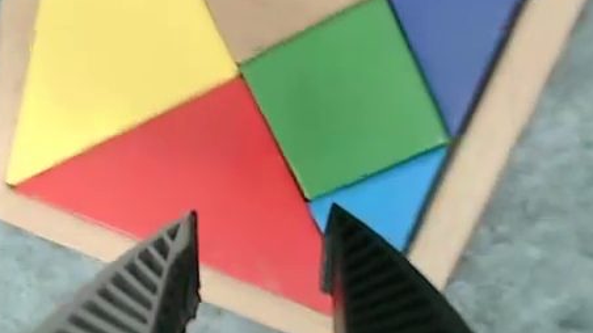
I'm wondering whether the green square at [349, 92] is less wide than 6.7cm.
Yes.
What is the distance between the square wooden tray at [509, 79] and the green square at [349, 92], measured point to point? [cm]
3.6cm.
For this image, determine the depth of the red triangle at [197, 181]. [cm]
15.4cm.
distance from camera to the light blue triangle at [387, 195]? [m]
0.146m.
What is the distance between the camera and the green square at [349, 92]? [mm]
140mm.
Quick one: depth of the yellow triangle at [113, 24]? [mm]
146mm.
